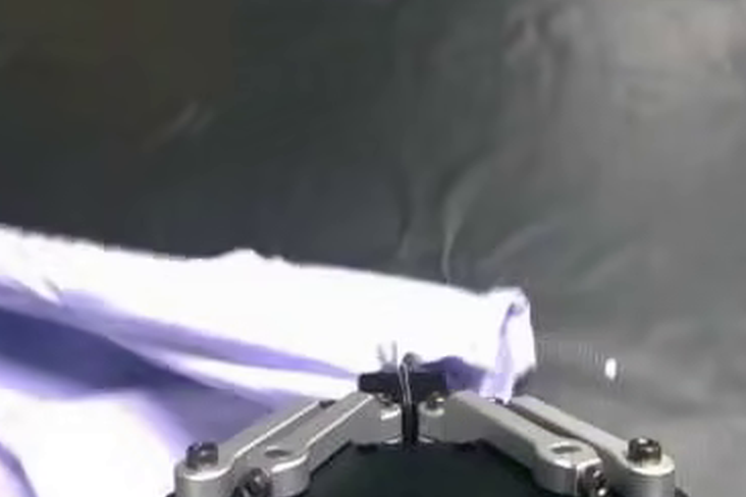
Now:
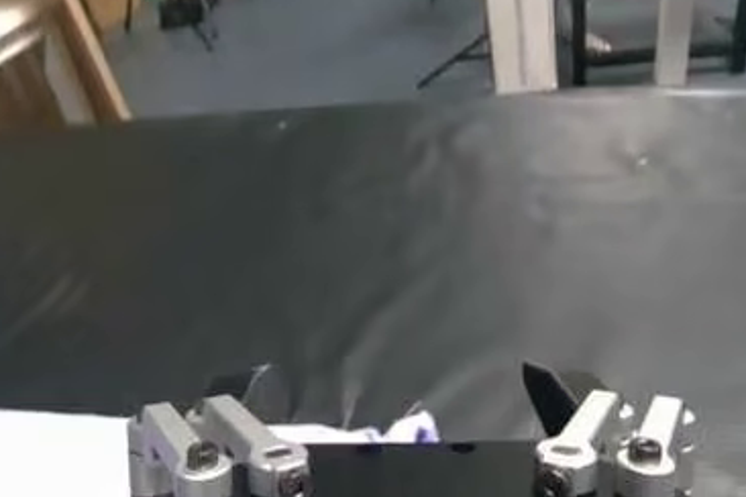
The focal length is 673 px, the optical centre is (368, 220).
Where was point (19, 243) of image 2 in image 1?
[145, 70]
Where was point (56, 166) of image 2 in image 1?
[171, 3]
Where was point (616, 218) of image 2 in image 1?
[695, 114]
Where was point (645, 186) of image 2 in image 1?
[729, 91]
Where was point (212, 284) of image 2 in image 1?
[325, 125]
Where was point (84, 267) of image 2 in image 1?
[208, 98]
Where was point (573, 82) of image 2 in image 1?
out of view
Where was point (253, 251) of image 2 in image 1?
[362, 102]
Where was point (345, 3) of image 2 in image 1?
out of view
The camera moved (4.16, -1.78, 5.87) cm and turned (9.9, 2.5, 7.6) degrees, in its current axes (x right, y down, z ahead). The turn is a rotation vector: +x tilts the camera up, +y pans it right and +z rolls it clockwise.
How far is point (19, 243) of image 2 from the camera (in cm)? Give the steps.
Same point in image 1: (145, 70)
Lens distortion: small
With the camera's turn undone = (145, 70) rotated by (-9.9, -2.5, -7.6) degrees = (106, 219)
Shift in x = 106 - 19 = 87 px
Pixels from centre = 106 - 368 = -262 px
Depth = (focal length * move right - pixels from centre * move ahead) / shift = (673 * 4.16 - (-262) * 5.87) / 87 = (2799.68 - (-1537.94)) / 87 = 4337.62 / 87 = 49.9 cm
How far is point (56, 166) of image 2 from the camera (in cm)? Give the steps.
Same point in image 1: (171, 3)
Lens distortion: small
With the camera's turn undone = (171, 3) rotated by (-9.9, -2.5, -7.6) degrees = (128, 152)
Shift in x = 128 - 56 = 72 px
Pixels from centre = 128 - 368 = -240 px
Depth = (focal length * move right - pixels from centre * move ahead) / shift = (673 * 4.16 - (-240) * 5.87) / 72 = (2799.68 - (-1408.8)) / 72 = 4208.48 / 72 = 58.5 cm
